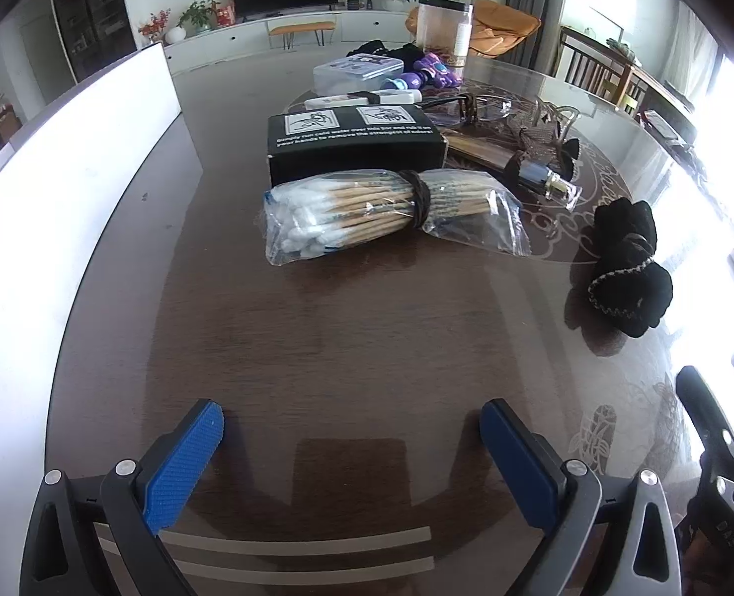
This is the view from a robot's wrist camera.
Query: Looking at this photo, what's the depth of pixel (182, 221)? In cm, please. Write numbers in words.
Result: eighteen centimetres
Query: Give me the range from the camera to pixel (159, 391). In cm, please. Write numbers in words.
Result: twelve centimetres
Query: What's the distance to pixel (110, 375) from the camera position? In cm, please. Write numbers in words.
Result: twelve centimetres
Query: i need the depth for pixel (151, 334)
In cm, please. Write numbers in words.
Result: fourteen centimetres
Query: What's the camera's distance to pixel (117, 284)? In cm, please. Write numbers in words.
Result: fifteen centimetres
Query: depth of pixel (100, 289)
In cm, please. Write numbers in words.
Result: fifteen centimetres
